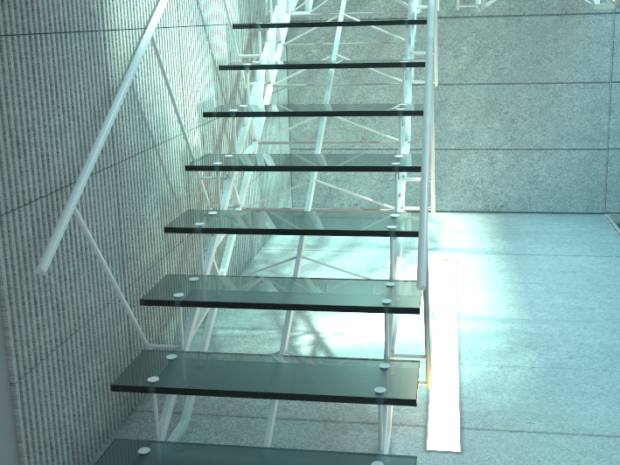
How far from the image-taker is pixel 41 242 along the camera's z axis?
197 centimetres

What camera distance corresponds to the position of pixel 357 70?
4757 mm

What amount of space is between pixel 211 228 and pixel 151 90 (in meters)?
0.55

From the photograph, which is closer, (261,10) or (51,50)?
(51,50)

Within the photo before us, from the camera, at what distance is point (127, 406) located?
2.55 metres

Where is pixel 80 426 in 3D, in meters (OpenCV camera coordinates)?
(-0.64, 0.54, 2.23)

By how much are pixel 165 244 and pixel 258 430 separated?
79cm

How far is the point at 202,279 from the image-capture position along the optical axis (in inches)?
98.4

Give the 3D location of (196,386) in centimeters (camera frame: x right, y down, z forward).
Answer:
(-31, 41, 213)

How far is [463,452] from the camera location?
227cm

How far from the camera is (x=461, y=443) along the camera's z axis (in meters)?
2.31

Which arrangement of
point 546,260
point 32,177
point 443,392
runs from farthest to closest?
1. point 546,260
2. point 443,392
3. point 32,177

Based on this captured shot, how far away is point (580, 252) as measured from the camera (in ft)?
13.2

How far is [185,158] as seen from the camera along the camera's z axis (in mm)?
3014

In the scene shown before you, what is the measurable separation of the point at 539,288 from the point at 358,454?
5.77 feet

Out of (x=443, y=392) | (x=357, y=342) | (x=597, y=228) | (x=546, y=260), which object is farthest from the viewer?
(x=597, y=228)

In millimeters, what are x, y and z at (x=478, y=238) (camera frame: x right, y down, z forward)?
(945, 31, 4328)

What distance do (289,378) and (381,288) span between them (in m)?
0.41

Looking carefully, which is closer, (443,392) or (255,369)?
(255,369)

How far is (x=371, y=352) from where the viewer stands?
294 cm

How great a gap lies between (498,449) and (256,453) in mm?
708

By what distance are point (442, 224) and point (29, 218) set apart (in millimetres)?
3100

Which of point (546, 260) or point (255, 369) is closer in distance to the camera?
point (255, 369)
